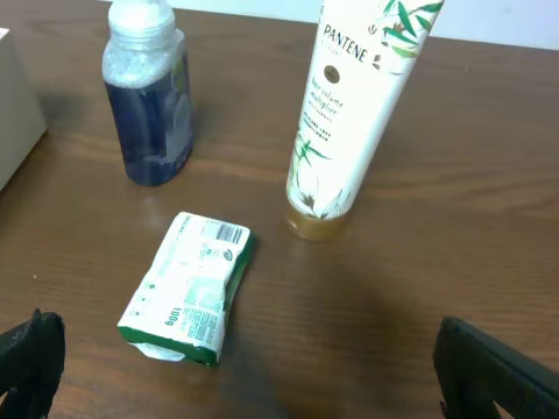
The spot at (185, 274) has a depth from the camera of 8.4 inches.
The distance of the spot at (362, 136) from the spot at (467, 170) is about 7.6 inches.
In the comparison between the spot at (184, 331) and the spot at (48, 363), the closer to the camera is the spot at (48, 363).
